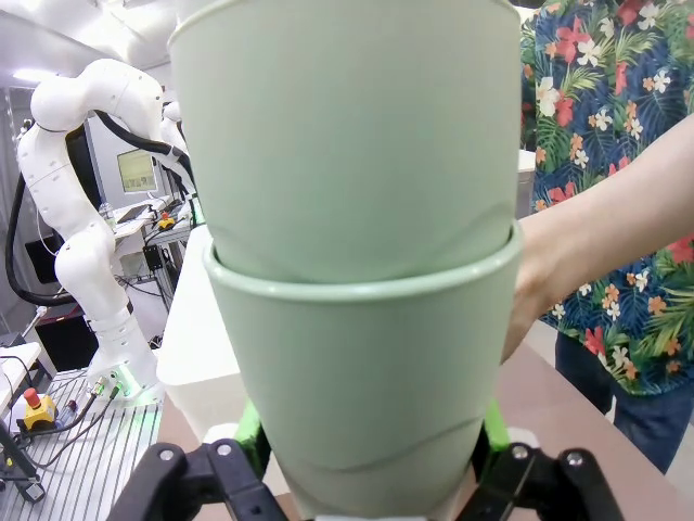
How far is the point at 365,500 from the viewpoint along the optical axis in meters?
0.093

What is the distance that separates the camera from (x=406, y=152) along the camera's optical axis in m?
0.057

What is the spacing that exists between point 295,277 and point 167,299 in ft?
8.320

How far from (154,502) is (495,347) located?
0.087 meters

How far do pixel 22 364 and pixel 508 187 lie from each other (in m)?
1.184

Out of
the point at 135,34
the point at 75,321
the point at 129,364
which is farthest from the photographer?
the point at 135,34

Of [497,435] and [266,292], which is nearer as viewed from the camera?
[266,292]

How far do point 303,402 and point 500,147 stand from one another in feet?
0.207

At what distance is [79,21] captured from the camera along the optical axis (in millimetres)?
2609

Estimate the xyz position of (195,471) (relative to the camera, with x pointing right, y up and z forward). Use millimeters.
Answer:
(-41, -53, 91)

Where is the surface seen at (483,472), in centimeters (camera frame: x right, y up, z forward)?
(4.1, -6.0, 10.3)

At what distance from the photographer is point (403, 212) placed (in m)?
0.061

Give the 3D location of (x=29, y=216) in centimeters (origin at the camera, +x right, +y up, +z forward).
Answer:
(-325.6, 57.9, 303.6)

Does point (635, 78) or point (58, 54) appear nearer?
point (635, 78)

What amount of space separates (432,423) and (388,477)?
20 mm

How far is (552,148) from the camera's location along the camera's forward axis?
0.501 metres

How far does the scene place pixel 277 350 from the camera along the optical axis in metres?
0.074

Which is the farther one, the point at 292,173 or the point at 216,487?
the point at 216,487

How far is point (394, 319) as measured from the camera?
0.066 meters

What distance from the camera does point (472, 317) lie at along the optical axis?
7.1 centimetres

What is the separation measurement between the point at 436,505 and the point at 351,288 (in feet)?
0.272

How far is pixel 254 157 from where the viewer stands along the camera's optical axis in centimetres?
6.0

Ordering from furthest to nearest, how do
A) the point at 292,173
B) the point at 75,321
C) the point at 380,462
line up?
the point at 75,321 > the point at 380,462 > the point at 292,173
